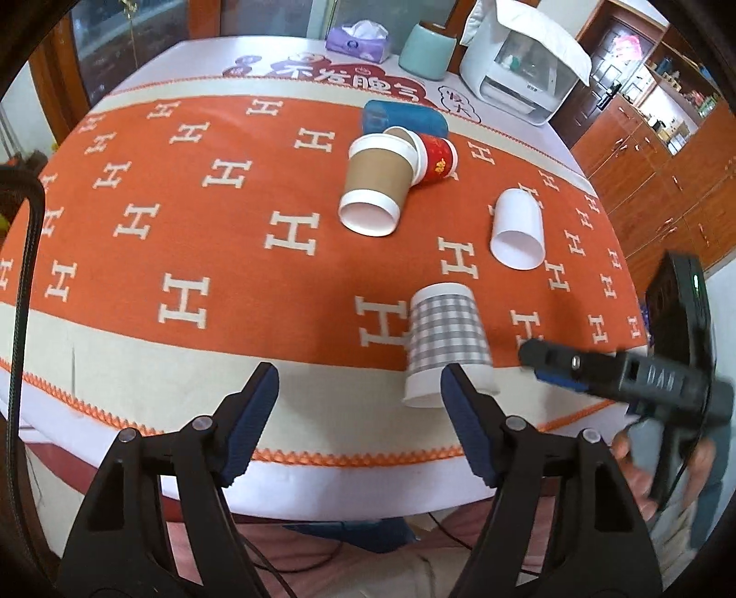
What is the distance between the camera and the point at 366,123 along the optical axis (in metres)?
0.322

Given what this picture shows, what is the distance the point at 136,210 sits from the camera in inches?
8.88

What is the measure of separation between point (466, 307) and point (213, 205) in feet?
0.830

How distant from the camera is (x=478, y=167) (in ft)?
1.252

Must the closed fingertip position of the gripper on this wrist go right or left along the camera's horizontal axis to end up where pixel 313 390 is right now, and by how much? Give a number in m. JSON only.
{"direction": "left", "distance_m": 0.037}

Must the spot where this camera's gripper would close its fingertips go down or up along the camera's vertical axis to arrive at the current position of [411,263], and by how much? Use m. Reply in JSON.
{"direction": "up", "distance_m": 0.061}

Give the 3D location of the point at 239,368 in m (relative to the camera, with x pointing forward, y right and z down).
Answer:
(0.199, -0.094, 0.061)

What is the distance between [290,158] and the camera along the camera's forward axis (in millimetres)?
297

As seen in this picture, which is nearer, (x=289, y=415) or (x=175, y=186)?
(x=289, y=415)

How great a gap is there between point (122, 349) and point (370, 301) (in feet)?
0.753

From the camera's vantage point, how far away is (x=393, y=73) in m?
0.483

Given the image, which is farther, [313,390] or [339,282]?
[339,282]

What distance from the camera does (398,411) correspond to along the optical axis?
0.215 metres

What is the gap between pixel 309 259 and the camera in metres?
0.251

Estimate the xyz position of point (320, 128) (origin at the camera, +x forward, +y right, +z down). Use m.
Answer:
(0.334, -0.055, -0.218)

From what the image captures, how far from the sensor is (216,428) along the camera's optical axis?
0.231 feet

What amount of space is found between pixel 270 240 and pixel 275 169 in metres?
0.096

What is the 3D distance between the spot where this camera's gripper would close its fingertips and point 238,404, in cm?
6.3

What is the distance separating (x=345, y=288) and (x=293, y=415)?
0.380 feet

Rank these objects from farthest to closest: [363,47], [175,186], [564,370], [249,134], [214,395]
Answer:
[363,47]
[249,134]
[175,186]
[214,395]
[564,370]

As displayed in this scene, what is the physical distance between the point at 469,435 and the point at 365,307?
16.9 centimetres

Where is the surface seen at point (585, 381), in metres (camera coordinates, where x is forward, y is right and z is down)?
(0.114, 0.125, 0.051)

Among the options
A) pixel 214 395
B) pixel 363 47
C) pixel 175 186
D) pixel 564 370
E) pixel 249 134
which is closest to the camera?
pixel 564 370

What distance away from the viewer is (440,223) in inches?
12.13

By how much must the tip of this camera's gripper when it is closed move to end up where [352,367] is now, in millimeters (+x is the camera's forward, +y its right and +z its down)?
(91, -7, 27)

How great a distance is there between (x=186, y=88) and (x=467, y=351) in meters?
0.565

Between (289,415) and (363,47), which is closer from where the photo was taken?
(289,415)
